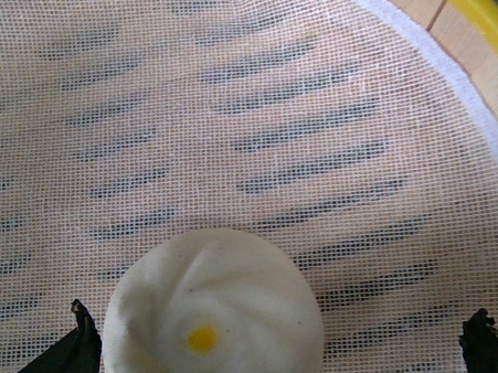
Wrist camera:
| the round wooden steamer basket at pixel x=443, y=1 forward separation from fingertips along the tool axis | 5.2 centimeters |
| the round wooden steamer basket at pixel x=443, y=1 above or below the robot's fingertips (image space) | Above |
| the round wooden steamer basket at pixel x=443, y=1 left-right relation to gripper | Right |
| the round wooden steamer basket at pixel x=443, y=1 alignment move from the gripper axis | Right 4.5 centimeters / up 6.7 centimeters |
